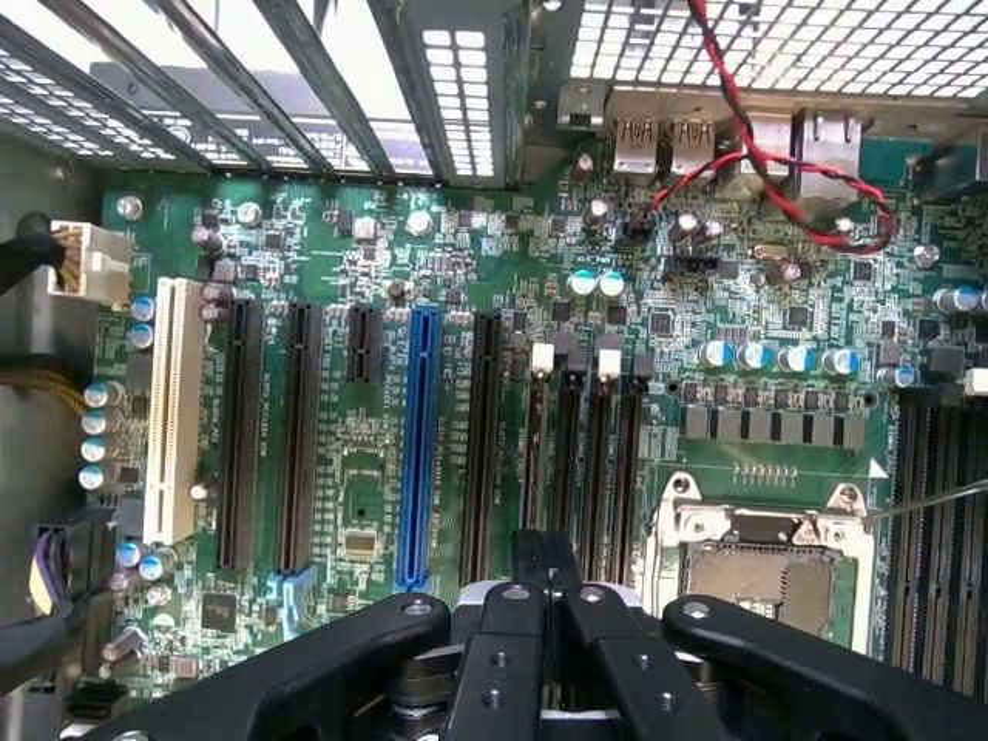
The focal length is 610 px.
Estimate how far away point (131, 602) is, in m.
0.208
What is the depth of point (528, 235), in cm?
20.5
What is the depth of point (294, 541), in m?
0.200
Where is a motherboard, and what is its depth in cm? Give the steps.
Pixel: (382, 378)
Endpoints: (117, 436), (894, 396)
Apparent size = sqrt((894 - 117)^2 + (436 - 396)^2) = 778 px
Physical size: about 26.4 cm
Depth = focal length * physical size / apparent size = 610 * 26.4 / 778 = 20.7 cm
